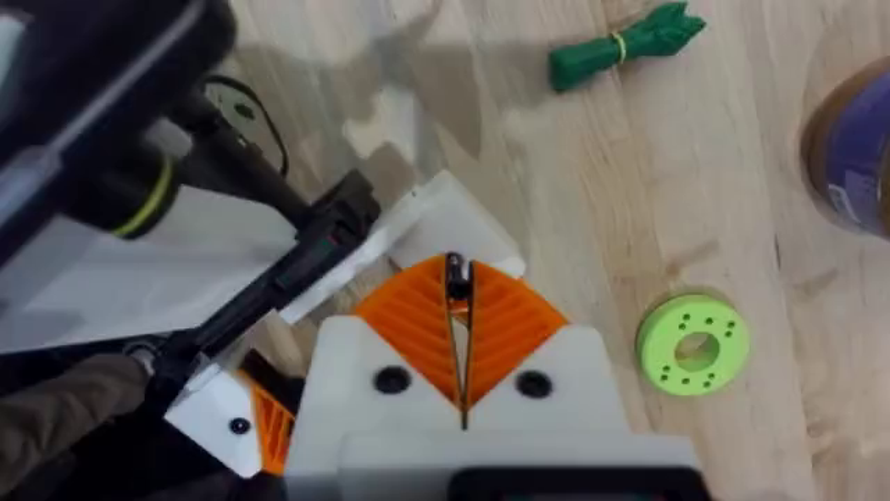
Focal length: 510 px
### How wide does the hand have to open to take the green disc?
Approx. 8.6 centimetres

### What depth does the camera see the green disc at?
Approx. 43.5 centimetres

